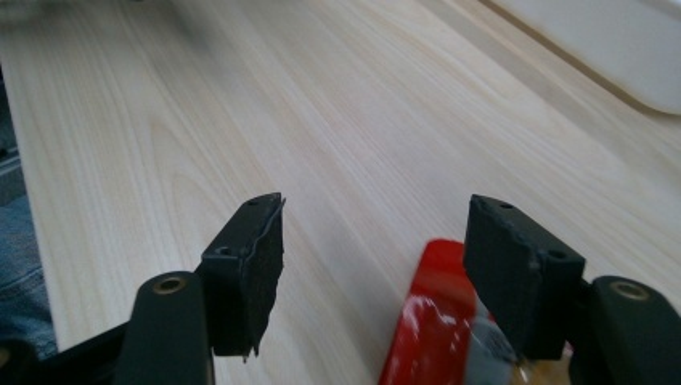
### what is distance of the spot at pixel x=108, y=287 to the camera
Tell me briefly.
Somewhere near 14.8cm.

### what is distance between the spot at pixel x=68, y=230 and the spot at pixel x=57, y=186
Tell me briefly.
2.9cm or so.

### Tell me the distance from the camera to the spot at pixel x=517, y=182. Tell me briefly.
15.6cm from the camera.

### I need to know: is the spot at pixel x=68, y=230 nearer the camera than the spot at pixel x=93, y=89 is? Answer yes or no.
yes

### Compared with the spot at pixel x=530, y=68, is the spot at pixel x=87, y=233 farther from the camera? Answer yes or no.
no

### Estimate how far from the lens the spot at pixel x=57, y=186 is. Tell me briefly.
Somewhere near 17.7cm.

### Can you estimate how far the spot at pixel x=517, y=182 is from the spot at pixel x=530, y=68? Answer in a sentence.
It's about 7.4cm.

